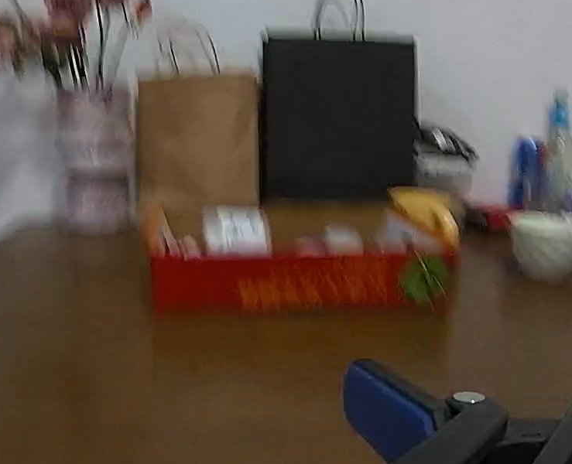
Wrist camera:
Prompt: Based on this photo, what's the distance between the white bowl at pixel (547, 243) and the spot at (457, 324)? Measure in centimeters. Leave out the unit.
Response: 23.3

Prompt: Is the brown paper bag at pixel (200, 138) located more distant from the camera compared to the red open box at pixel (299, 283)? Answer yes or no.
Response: Yes

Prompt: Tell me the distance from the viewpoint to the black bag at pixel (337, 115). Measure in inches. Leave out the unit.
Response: 36.6

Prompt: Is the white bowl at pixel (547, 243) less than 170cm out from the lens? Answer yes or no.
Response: Yes

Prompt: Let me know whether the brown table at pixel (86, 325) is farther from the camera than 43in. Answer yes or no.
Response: No

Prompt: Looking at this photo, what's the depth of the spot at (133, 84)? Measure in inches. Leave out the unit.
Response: 38.8

